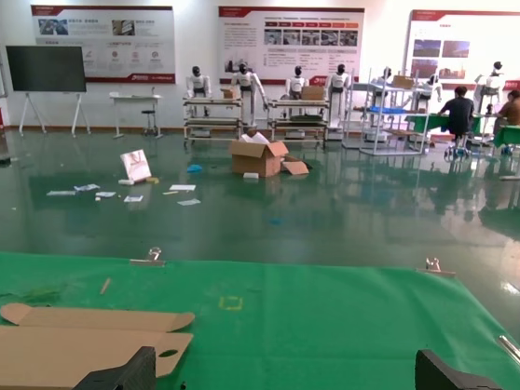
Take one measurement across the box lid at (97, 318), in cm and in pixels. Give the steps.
Real size ≈ 29.8 cm
Opposite edges: (0, 313), (189, 324)
Size in the image = √((189 − 0)² + (324 − 313)²) = 189 px
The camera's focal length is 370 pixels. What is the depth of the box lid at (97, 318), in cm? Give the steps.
Distance from the camera = focal length × real size ÷ size in the image = 370 × 29.8 ÷ 189 = 58.3 cm
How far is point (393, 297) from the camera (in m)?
0.660
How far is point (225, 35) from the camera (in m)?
6.393
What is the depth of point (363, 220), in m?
3.362
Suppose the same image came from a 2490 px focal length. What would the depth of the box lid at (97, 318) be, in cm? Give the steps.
Distance from the camera = focal length × real size ÷ size in the image = 2490 × 29.8 ÷ 189 = 392.6 cm
